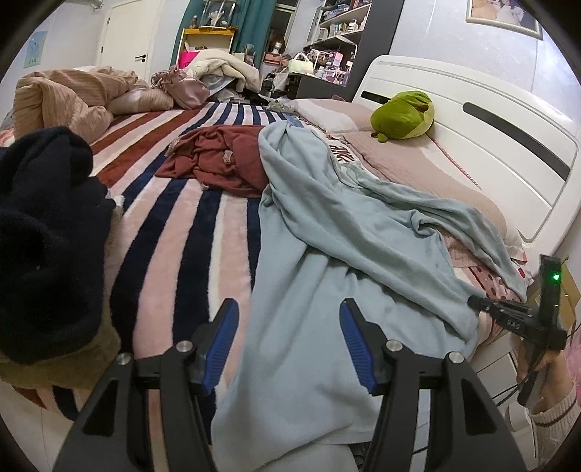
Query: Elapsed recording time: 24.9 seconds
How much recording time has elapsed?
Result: The elapsed recording time is 24.9 seconds.
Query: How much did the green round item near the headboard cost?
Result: The photo can't show what it cost, so I can't tell.
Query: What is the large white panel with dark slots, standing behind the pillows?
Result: A headboard
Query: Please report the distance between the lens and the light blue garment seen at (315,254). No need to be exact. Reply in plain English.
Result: The z-distance from the camera to the light blue garment seen at (315,254) is 26 cm.
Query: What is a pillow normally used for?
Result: It is used to support the head while resting or sleeping.
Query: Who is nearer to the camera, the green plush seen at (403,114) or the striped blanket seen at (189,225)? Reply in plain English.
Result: Out of the green plush seen at (403,114) and the striped blanket seen at (189,225), closest to the camera is the striped blanket.
